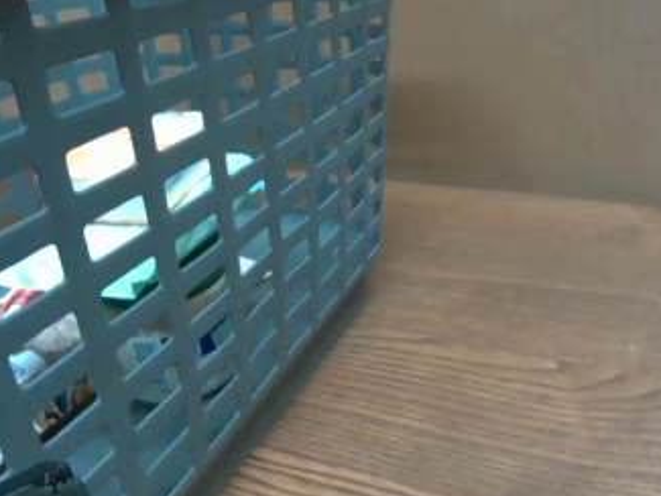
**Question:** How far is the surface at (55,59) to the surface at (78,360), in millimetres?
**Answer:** 92

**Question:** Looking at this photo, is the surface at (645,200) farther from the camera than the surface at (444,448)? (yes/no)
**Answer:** yes

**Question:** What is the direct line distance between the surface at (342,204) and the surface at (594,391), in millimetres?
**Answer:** 181

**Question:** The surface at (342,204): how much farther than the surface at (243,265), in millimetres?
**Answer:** 68

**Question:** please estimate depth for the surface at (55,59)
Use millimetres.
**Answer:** 188

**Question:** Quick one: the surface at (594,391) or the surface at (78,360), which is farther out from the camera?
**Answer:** surface at (594,391)

